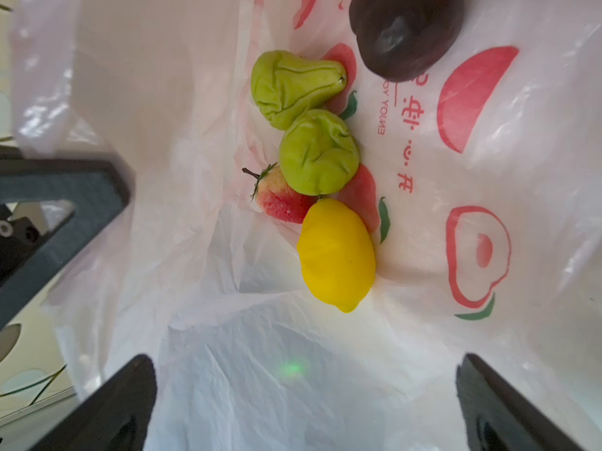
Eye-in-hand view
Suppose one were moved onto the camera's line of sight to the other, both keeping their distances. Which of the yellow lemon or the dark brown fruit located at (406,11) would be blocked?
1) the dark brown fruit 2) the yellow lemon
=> 2
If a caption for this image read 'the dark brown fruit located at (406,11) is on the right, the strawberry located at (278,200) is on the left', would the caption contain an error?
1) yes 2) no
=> 2
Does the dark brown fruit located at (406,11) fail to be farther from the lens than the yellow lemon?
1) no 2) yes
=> 2
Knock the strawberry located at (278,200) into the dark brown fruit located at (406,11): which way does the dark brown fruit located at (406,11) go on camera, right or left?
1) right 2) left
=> 1
